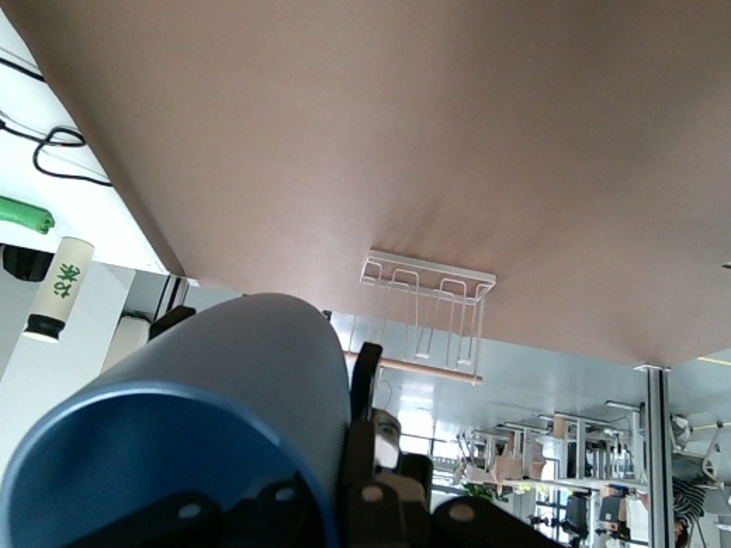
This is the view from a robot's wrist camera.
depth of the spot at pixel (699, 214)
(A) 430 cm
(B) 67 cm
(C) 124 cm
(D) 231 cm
(B)

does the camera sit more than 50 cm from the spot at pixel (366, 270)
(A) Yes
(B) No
(A)

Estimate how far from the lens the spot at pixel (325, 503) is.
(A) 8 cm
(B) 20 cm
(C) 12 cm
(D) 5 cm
(C)

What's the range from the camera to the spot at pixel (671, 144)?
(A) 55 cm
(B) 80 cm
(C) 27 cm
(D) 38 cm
(A)

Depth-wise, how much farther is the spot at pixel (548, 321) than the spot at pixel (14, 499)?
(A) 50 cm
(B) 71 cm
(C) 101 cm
(C)

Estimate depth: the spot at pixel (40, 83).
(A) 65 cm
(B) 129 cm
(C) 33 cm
(A)

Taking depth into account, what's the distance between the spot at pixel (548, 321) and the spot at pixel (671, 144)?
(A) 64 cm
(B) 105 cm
(A)

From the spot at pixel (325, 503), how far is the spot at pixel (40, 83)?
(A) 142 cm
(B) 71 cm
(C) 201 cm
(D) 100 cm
(B)

